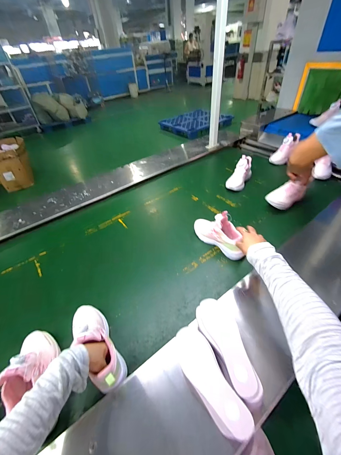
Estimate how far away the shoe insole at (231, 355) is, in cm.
48.6
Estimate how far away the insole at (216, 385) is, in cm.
44.2
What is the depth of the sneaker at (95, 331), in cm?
50.3
